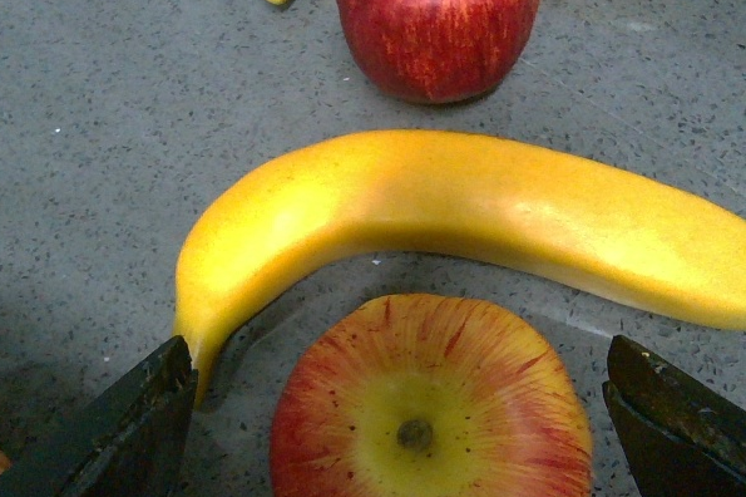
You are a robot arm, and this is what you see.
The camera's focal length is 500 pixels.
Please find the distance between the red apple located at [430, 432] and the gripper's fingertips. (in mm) That's about 19 mm.
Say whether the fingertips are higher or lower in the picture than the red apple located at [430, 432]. The fingertips are higher in the picture.
